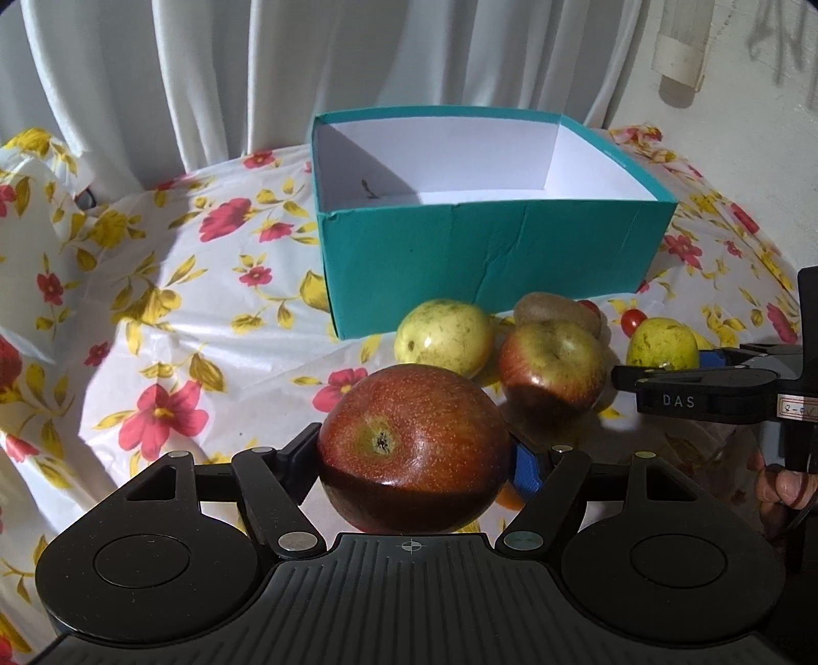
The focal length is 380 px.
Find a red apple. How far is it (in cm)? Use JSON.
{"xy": [412, 450], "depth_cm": 10.4}
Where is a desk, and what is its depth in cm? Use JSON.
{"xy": [169, 317], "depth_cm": 29.7}
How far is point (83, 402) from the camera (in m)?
0.236
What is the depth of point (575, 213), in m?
0.232
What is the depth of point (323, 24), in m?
0.371
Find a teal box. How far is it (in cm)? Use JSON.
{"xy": [491, 256], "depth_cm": 25.0}
